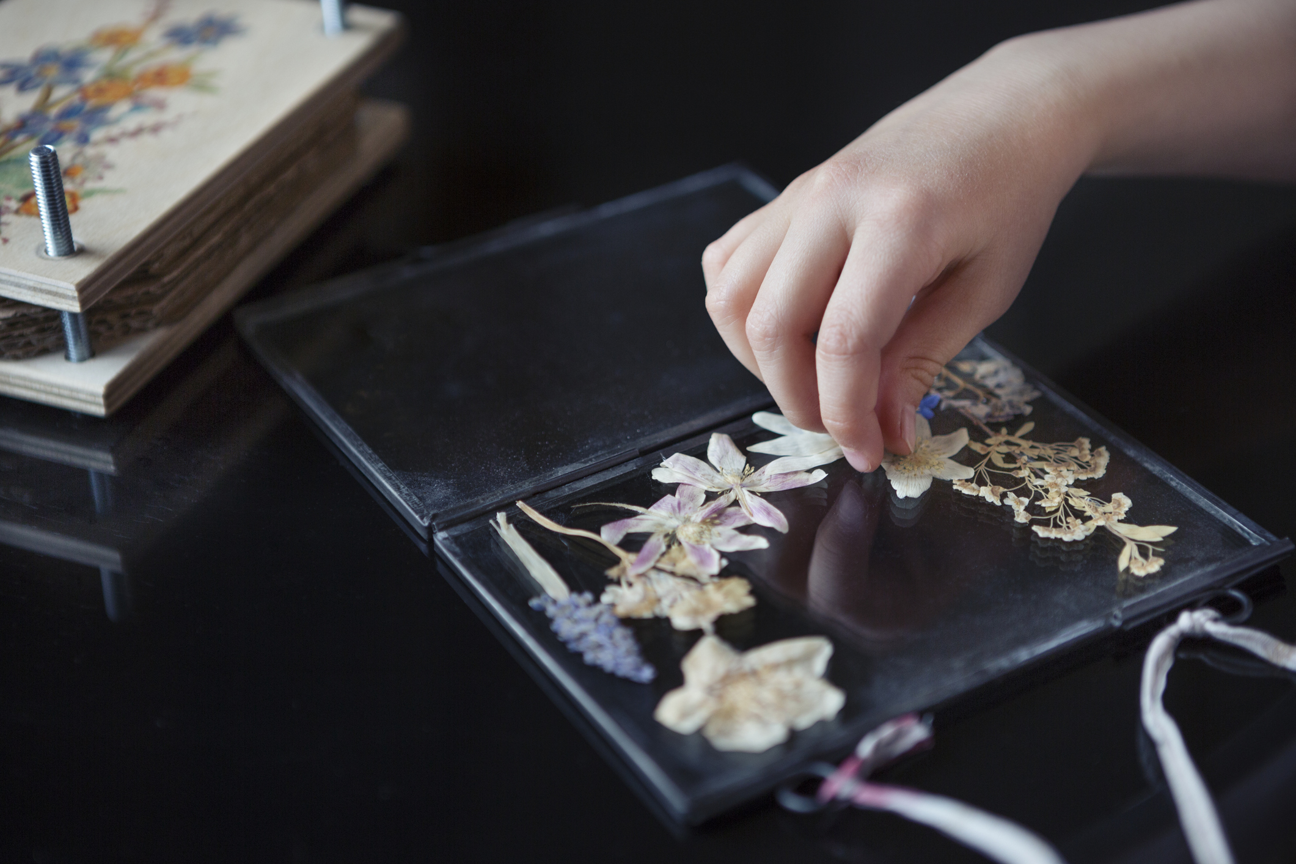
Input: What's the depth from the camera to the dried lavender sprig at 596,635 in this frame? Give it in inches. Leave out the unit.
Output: 14.2
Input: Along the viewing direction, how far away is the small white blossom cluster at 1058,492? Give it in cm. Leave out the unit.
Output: 39.5
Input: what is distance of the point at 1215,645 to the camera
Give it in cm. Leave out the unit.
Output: 36.8
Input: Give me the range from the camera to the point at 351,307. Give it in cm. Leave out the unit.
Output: 46.4
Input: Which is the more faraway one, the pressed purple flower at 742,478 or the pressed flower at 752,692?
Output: pressed purple flower
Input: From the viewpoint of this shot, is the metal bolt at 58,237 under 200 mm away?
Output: No.
